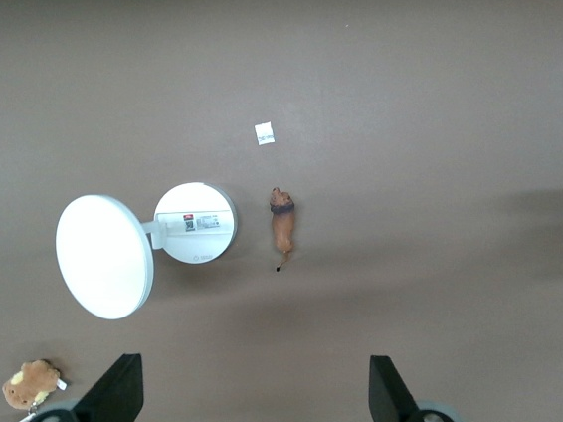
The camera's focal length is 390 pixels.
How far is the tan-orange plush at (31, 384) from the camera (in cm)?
62.0
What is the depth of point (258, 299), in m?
0.599
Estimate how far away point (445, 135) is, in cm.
55.9
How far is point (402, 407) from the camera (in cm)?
11.4
